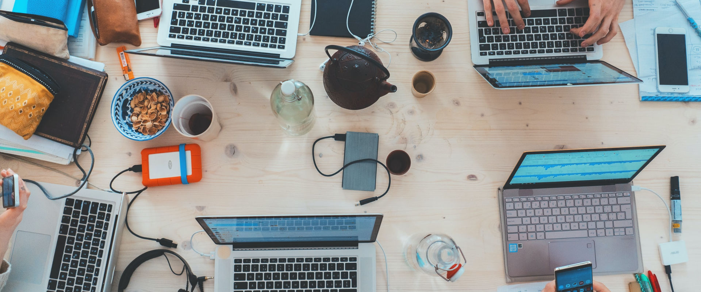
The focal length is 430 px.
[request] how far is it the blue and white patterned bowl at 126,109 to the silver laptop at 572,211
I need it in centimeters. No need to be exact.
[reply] That's roughly 97 centimeters.
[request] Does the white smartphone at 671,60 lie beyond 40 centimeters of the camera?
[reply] yes
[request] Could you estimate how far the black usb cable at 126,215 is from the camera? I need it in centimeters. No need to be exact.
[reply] 93 centimeters or so.
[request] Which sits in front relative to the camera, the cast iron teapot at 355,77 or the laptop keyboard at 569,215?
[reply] The cast iron teapot, by the look of it.
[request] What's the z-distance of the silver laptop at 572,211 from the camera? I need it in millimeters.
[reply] 932 millimeters from the camera.
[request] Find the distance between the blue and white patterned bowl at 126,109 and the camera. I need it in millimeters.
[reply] 905 millimeters or so.
